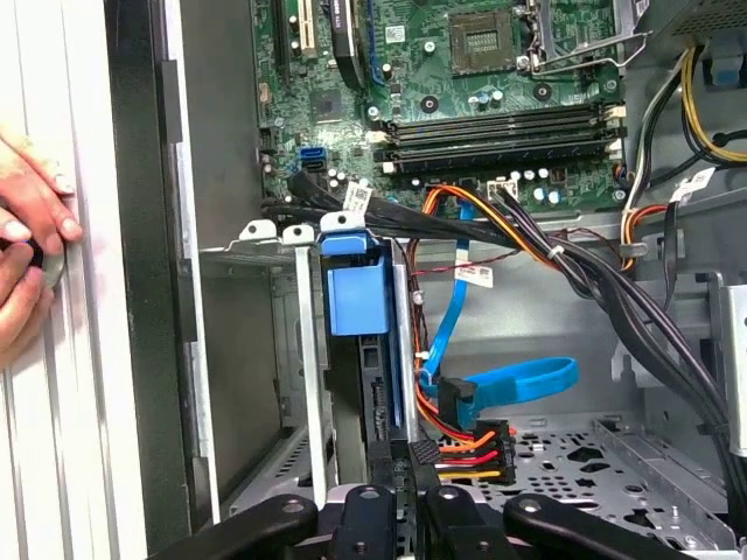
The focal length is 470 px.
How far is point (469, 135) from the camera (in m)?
0.305
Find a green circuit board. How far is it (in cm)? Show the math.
Location: (307, 107)
Opposite edges: (259, 106), (573, 106)
Size in the image = 573 - 259 = 314 px
True size ≈ 21.4 cm
Distance = focal length * true size / size in the image = 470 * 21.4 / 314 = 32.0 cm
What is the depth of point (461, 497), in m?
0.112
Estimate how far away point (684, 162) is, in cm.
30.7
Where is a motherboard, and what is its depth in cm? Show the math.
Location: (400, 96)
Opposite edges: (259, 106), (623, 106)
Size in the image = 623 - 259 = 364 px
True size ≈ 24.3 cm
Distance = focal length * true size / size in the image = 470 * 24.3 / 364 = 31.4 cm
